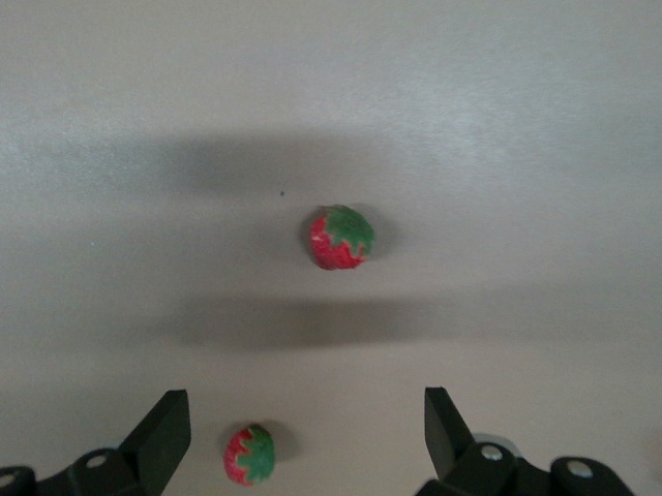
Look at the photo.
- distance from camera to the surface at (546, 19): 7.6 inches
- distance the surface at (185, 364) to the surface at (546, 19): 10.7 inches
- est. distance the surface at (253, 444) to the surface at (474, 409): 5.4 inches
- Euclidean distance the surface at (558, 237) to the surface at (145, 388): 10.3 inches
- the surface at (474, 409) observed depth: 9.8 inches
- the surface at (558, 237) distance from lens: 8.6 inches
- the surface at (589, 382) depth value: 9.5 inches
